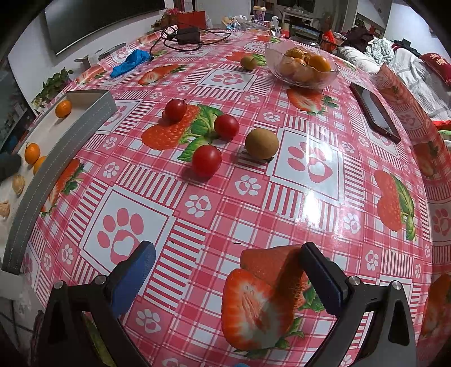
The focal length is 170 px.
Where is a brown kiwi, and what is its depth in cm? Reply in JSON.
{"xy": [261, 142], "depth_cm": 12.7}
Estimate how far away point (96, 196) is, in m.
0.127
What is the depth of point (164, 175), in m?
0.137
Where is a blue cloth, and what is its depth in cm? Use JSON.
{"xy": [131, 62], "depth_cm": 26.4}
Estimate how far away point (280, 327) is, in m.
0.085
